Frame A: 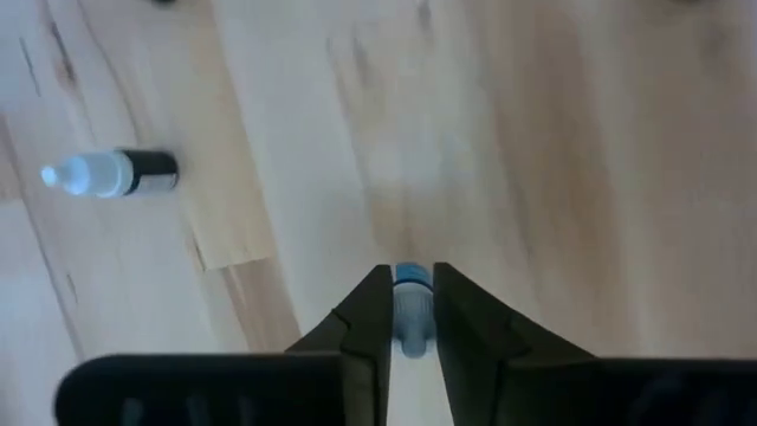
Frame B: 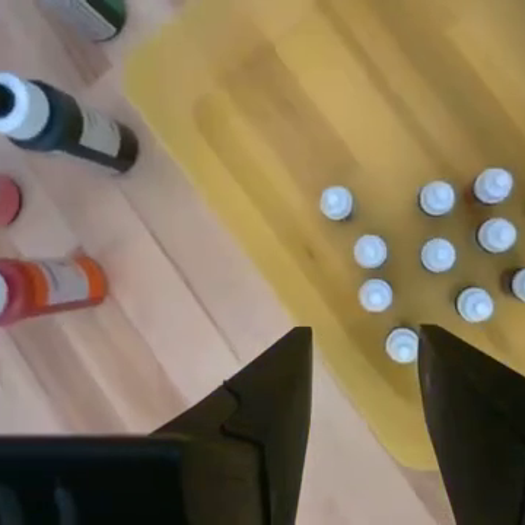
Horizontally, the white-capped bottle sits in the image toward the right.
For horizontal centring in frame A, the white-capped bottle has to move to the right.
